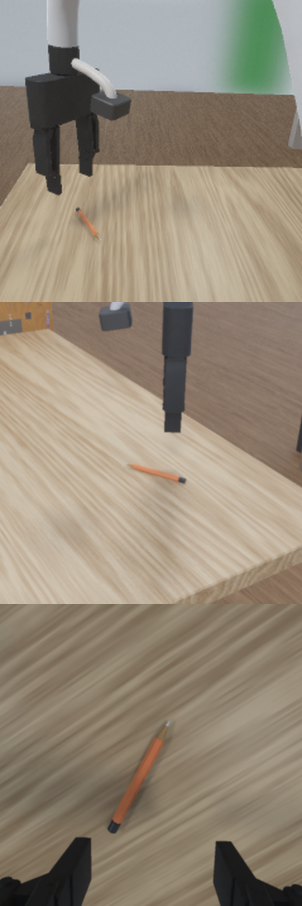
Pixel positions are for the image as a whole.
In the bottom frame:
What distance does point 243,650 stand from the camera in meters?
0.207

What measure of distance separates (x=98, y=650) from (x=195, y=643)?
0.073 meters

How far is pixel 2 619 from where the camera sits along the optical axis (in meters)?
0.208

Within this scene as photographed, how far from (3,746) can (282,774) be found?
0.736 feet

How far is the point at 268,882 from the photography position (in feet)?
0.790

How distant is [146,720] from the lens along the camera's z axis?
0.219 meters

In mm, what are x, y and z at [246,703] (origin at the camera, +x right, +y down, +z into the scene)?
(74, -40, 214)

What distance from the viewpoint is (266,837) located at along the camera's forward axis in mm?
233

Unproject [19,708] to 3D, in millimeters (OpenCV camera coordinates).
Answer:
(-102, -36, 219)

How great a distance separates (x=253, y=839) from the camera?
0.768ft

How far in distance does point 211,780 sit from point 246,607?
13.1 cm

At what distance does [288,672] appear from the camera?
0.687 feet

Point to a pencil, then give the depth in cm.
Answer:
(137, 780), 21.9 cm

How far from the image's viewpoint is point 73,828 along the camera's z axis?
0.775 feet
